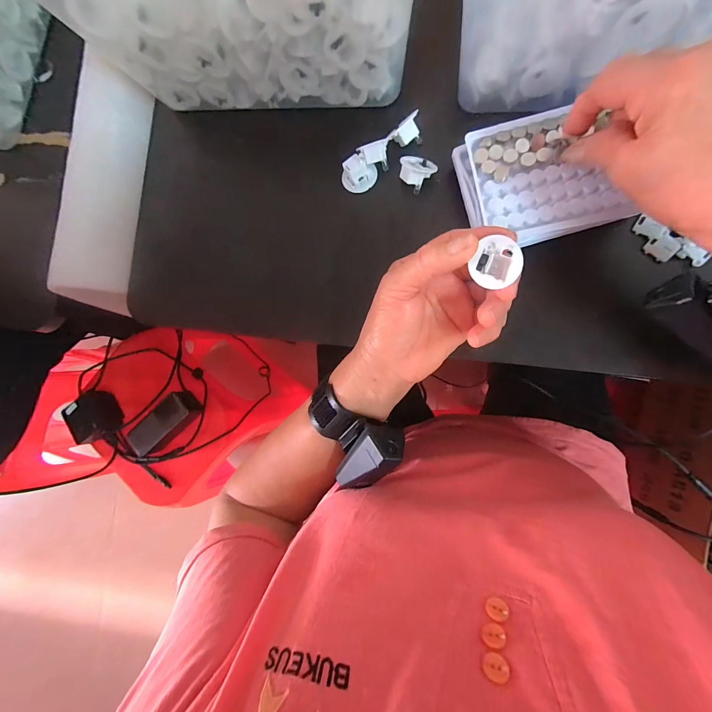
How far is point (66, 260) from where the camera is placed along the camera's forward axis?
0.335 m

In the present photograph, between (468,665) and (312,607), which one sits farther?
(312,607)

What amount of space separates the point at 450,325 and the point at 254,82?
0.289 m

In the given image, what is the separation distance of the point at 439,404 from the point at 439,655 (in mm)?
841

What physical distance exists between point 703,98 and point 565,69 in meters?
0.127

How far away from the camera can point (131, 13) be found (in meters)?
0.244

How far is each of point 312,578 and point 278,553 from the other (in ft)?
0.134

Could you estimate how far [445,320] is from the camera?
0.253 metres

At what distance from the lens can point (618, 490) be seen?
1.304 feet

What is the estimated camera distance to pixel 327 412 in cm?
26.4

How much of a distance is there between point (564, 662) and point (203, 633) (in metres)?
0.203

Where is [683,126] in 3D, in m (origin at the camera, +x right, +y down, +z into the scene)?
(0.165, -0.116, 0.160)

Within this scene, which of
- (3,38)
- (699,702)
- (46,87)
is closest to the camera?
(699,702)

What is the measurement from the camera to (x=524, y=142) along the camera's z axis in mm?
250

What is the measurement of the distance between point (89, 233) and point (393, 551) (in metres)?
0.451

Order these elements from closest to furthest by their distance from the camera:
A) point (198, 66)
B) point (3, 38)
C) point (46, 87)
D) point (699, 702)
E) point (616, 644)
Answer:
point (699, 702), point (616, 644), point (198, 66), point (3, 38), point (46, 87)

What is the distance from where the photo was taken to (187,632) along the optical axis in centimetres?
20.2

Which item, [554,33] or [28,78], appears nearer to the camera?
[554,33]

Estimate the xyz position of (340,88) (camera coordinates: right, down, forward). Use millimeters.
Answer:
(-14, -248, 294)

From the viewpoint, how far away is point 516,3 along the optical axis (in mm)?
225

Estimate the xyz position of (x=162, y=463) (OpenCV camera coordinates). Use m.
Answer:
(-0.360, 0.199, 0.590)

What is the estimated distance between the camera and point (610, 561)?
7.51 inches

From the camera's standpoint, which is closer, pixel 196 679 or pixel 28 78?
pixel 196 679
